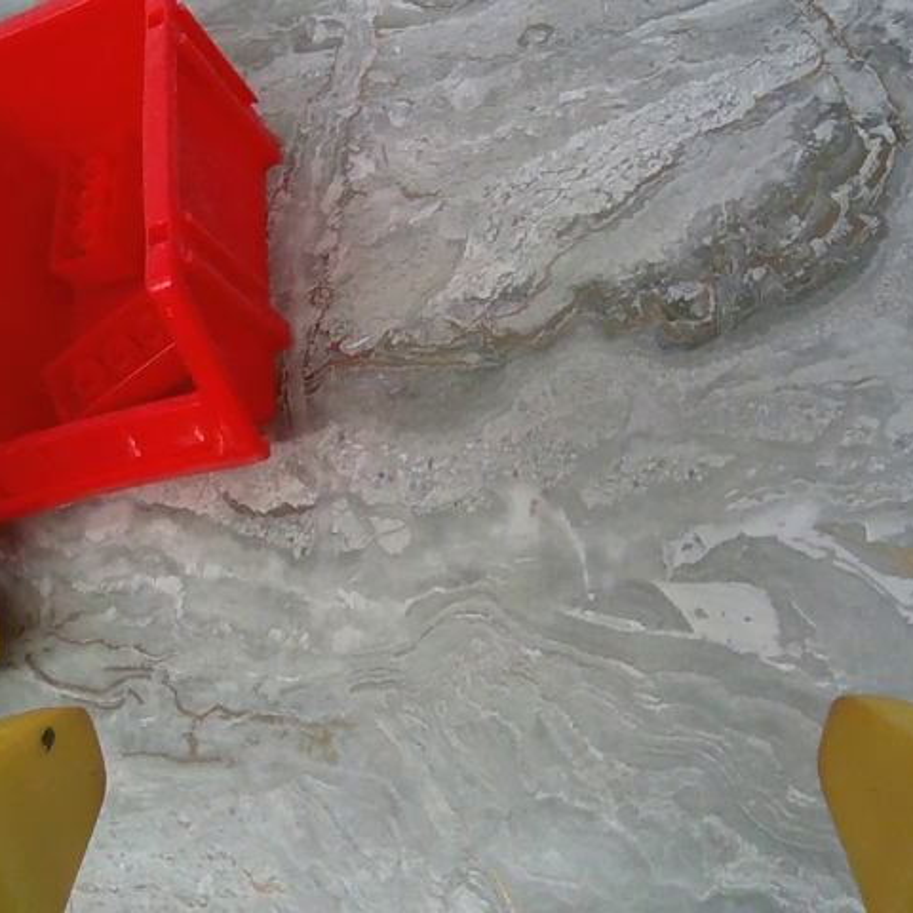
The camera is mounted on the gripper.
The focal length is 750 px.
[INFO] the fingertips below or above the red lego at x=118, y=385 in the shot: Below.
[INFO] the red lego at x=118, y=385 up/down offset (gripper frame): Down: 23 millimetres.
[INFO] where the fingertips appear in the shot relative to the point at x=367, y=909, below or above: Above.
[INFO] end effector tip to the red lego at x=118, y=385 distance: 236 millimetres.
